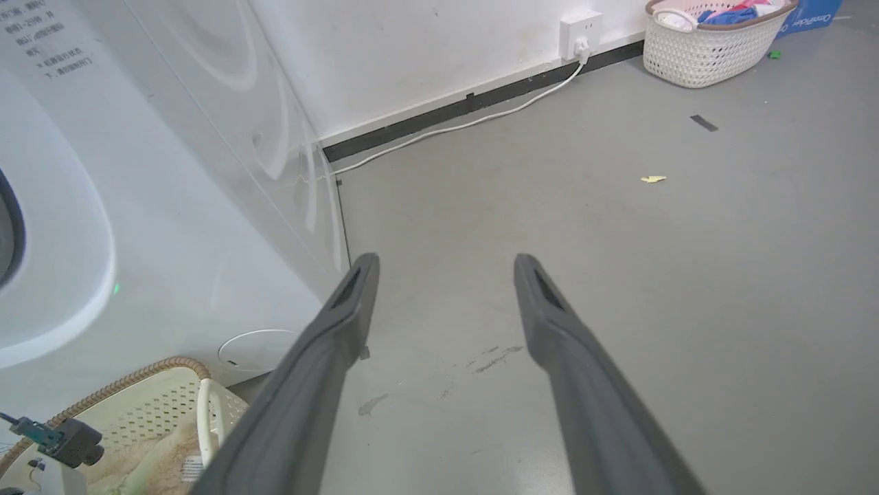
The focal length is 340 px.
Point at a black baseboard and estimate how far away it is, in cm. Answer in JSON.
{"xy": [481, 101], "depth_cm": 91.0}
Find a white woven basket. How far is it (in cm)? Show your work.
Pixel: (707, 58)
Endpoints: (644, 44), (771, 44)
Size in pixels = 771 − 644 = 127 px
Real size ≈ 28.6 cm
Distance = focal length × real size / size in pixels = 340 × 28.6 / 127 = 76.6 cm
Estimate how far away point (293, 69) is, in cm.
77.9
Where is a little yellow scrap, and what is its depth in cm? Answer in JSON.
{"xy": [653, 179], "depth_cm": 68.0}
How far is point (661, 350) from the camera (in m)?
0.487
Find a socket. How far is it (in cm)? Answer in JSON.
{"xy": [579, 31], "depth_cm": 84.0}
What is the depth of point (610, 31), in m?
0.883
